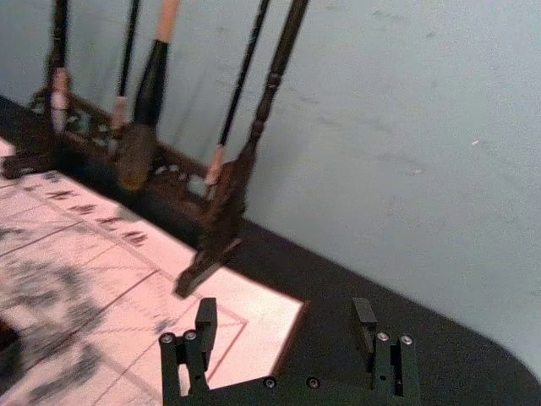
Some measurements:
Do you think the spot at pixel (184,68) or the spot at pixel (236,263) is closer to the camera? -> The spot at pixel (236,263)
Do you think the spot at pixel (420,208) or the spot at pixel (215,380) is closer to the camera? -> The spot at pixel (215,380)
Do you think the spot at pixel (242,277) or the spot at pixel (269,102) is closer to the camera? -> The spot at pixel (269,102)
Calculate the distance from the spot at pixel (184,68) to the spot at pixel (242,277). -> 11.0 inches
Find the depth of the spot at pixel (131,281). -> 11.8 inches
